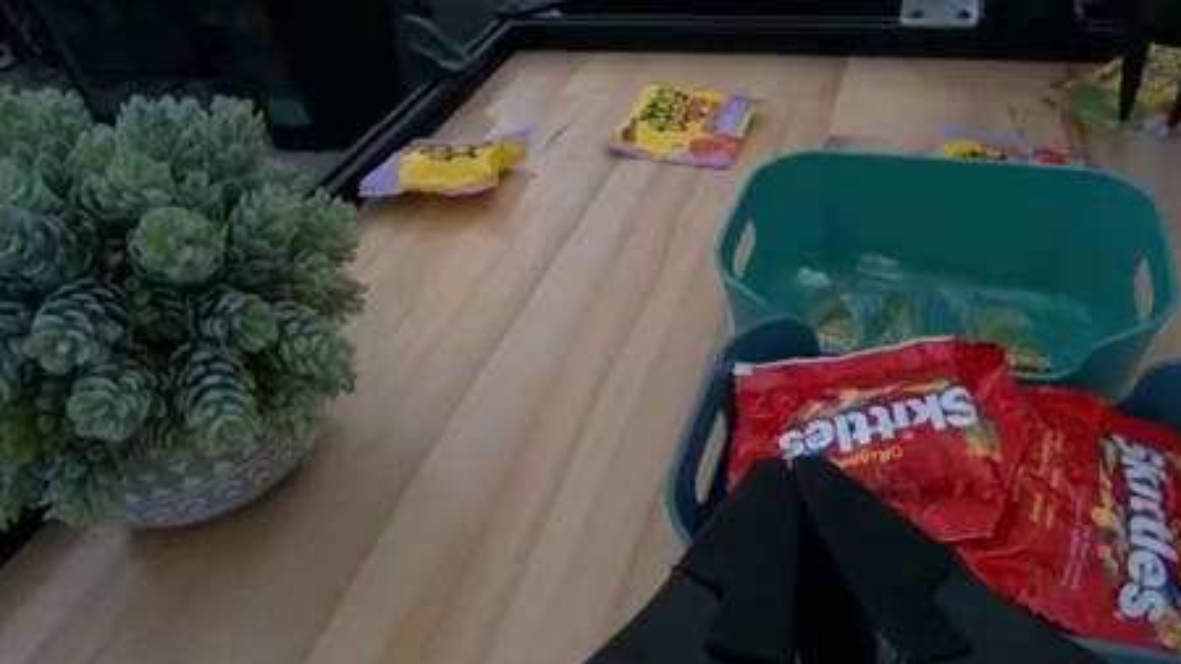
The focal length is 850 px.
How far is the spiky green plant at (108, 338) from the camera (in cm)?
25.1
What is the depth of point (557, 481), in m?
0.309
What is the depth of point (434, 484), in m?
0.313
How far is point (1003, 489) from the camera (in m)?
0.217
